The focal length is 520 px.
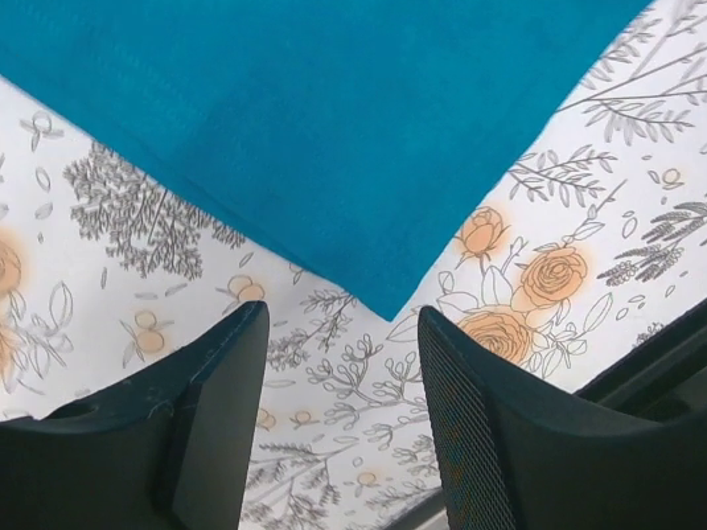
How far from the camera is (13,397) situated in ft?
0.723

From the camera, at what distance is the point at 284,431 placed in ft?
0.802

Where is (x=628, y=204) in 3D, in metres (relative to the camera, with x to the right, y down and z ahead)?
(0.105, -0.023, 0.199)

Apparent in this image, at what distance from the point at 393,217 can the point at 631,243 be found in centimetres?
9.9

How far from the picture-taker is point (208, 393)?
0.088 metres

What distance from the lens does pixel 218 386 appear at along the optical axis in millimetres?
94

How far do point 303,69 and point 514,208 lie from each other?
0.305 feet

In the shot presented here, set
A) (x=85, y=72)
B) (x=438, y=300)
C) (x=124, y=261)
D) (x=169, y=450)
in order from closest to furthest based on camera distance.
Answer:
(x=169, y=450), (x=85, y=72), (x=124, y=261), (x=438, y=300)

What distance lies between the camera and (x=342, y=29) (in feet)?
0.517

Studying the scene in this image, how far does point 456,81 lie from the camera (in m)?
0.168

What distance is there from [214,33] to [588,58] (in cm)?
12.0

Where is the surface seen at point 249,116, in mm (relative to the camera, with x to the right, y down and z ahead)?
(-34, -48, 168)

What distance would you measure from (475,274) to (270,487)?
15.2 centimetres

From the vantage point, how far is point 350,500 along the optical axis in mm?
274

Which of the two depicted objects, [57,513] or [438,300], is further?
[438,300]

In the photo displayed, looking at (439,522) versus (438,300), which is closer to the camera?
(438,300)

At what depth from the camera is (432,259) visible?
7.96 inches

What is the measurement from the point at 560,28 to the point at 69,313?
205mm

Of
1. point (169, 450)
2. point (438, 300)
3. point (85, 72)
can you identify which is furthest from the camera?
point (438, 300)

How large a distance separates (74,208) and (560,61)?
17.3 centimetres

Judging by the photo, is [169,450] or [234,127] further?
[234,127]

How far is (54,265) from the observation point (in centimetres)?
19.1

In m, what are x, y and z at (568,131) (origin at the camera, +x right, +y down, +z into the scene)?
(0.076, -0.047, 0.182)
